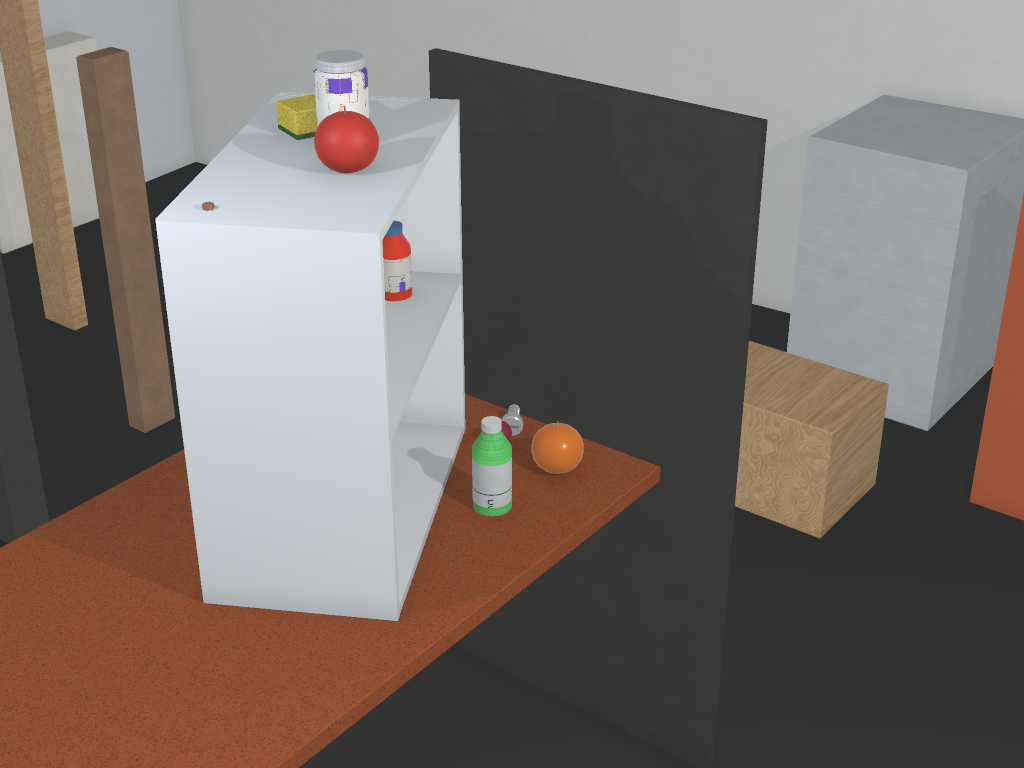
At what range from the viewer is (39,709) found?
1843 millimetres

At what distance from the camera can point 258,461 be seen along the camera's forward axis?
75.20 inches

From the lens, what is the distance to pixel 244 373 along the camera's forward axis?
1.849 meters

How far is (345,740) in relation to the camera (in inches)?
117.54

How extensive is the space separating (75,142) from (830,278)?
280.7 cm

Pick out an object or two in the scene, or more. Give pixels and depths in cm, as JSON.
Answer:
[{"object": "bolt", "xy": [514, 419], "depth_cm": 242.1}]

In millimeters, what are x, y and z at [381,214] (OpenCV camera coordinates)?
(-159, -207, 1784)

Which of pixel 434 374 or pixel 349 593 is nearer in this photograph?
pixel 349 593

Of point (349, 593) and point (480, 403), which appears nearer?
point (349, 593)

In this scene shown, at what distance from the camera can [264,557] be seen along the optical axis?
1984 millimetres

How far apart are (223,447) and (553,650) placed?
131.8 centimetres

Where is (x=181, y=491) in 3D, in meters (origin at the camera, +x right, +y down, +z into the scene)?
(-0.518, 0.168, 2.290)

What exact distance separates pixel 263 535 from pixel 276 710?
0.804 ft

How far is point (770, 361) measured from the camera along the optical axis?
379.5 cm

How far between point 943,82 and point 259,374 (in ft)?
9.560

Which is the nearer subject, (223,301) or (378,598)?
(223,301)

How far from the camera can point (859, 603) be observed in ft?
11.115

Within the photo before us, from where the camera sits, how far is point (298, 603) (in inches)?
79.23
